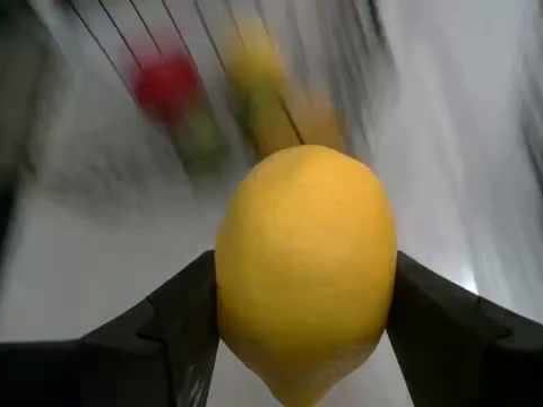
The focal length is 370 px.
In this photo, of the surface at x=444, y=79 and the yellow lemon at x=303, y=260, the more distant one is the surface at x=444, y=79.
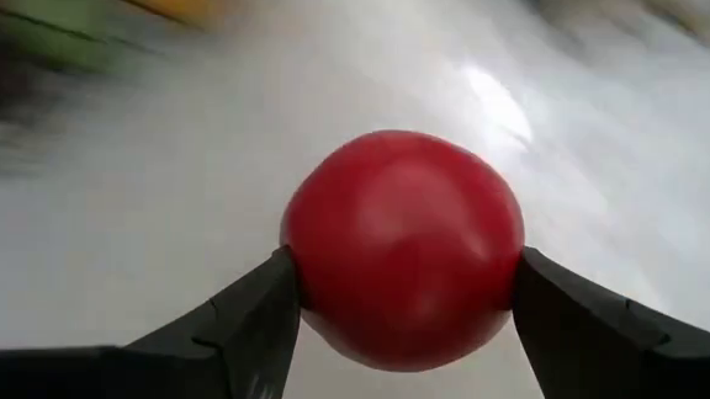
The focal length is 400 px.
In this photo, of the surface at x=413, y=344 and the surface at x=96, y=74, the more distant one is the surface at x=96, y=74.
